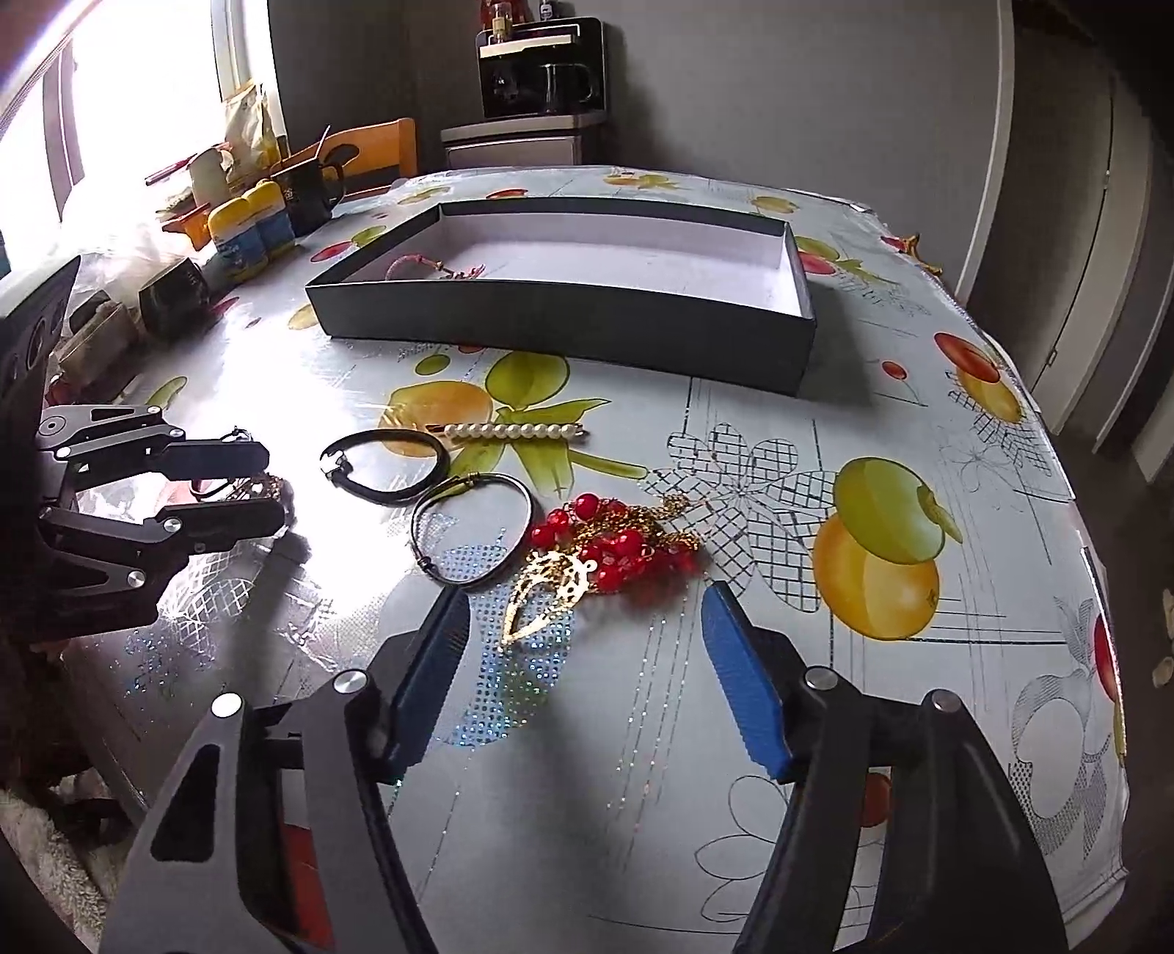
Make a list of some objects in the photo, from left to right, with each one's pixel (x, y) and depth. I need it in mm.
- black mug: [310, 198], 488 mm
- black cord bracelet: [334, 465], 180 mm
- wooden chair: [381, 147], 648 mm
- black cord bracelet: [436, 492], 168 mm
- white pearl hair clip: [505, 431], 184 mm
- black shallow box: [685, 290], 266 mm

